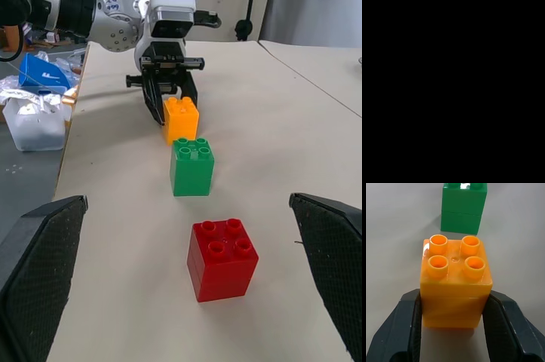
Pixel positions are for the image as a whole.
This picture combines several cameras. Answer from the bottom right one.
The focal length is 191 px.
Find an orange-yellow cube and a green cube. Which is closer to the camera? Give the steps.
Orange-yellow cube: at (455, 285), depth ≈ 8.5 cm
Green cube: at (464, 201), depth ≈ 15.5 cm
Comparison: 8.5 < 15.5
Closer to the camera: orange-yellow cube
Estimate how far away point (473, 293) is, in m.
0.088
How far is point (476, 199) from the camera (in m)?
0.151
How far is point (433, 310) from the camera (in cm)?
9.8
